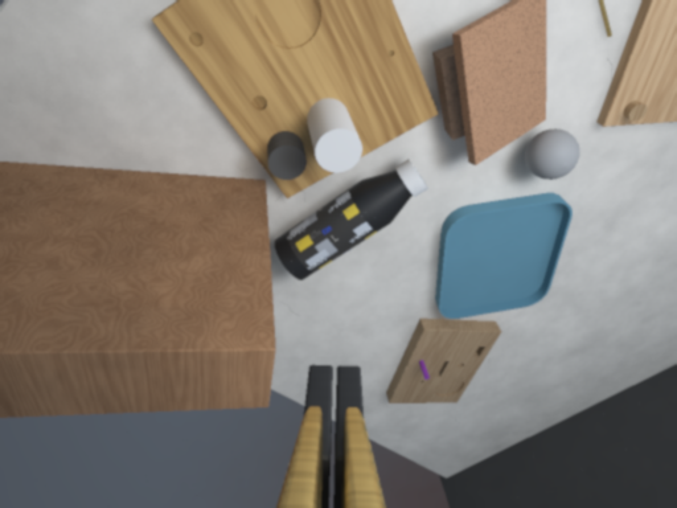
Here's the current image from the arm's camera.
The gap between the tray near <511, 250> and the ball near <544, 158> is 34 mm.
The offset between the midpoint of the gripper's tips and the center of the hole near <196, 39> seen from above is 54 mm.
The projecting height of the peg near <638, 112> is 8 mm.
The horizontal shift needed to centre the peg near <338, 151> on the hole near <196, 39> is 107 mm.
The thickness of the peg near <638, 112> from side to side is 15 mm.
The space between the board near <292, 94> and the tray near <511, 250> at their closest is 105 mm.
